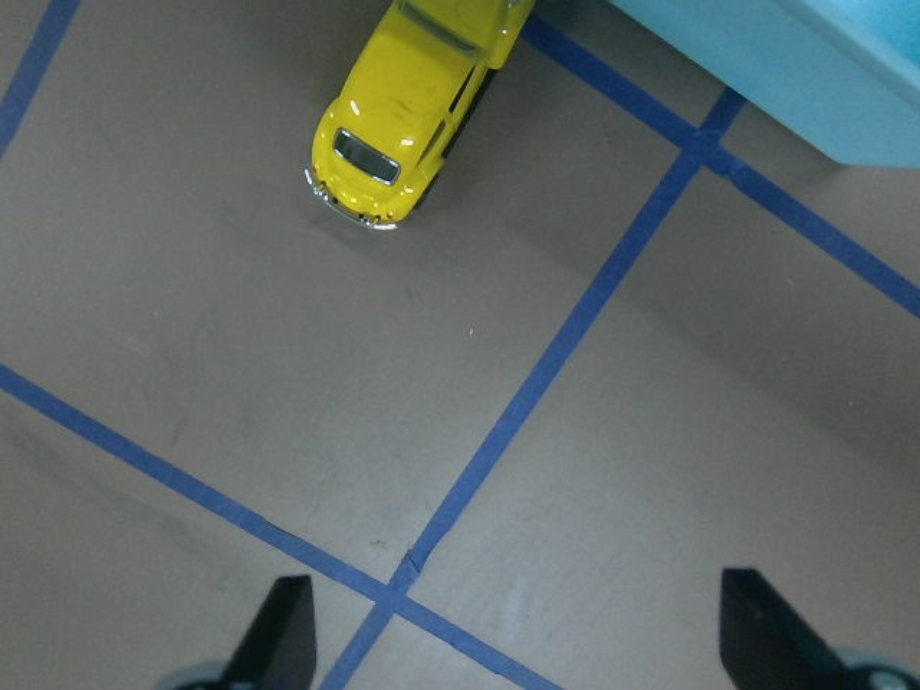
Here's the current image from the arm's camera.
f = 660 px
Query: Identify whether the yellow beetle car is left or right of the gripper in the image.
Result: left
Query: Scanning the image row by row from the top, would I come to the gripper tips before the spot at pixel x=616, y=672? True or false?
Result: true
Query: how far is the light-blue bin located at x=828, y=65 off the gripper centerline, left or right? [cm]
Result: right by 9.5
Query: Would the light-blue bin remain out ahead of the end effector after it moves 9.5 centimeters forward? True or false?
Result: false
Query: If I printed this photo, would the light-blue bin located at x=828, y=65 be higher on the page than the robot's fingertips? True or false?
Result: true
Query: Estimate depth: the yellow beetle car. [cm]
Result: 22.9
